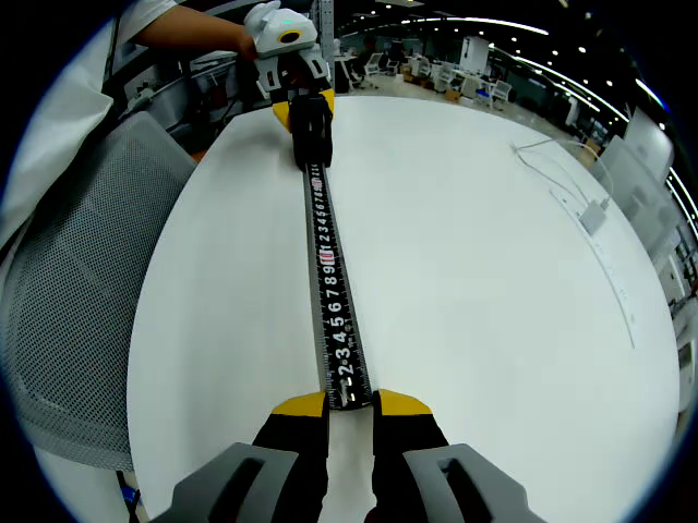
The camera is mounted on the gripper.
Range to the blade at column 332, row 309? In cm, please. Format: JSON Answer: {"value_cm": 14.0}
Is the spot at pixel column 489, row 289 or is the spot at pixel column 329, row 168 the farther one from the camera? Format: JSON Answer: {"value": "spot at pixel column 329, row 168"}
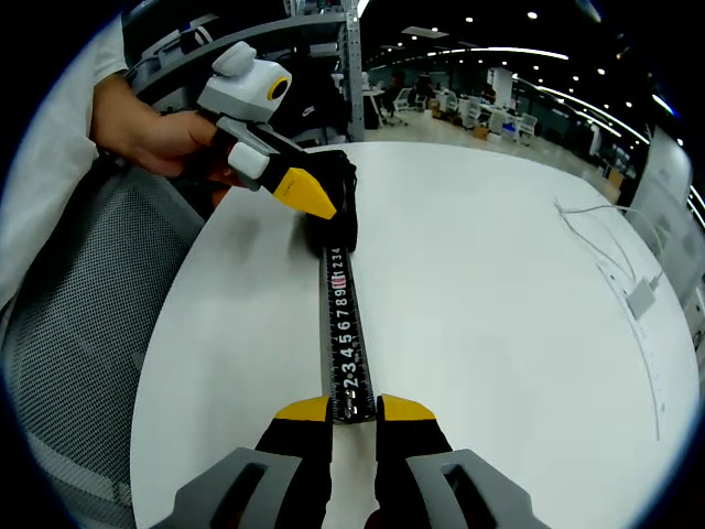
Range to the spot at pixel column 492, row 420? In cm, please. Format: JSON Answer: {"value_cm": 11.5}
Is the spot at pixel column 498, row 176 or is the spot at pixel column 225, row 376 the farther one from the camera? Format: JSON Answer: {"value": "spot at pixel column 498, row 176"}
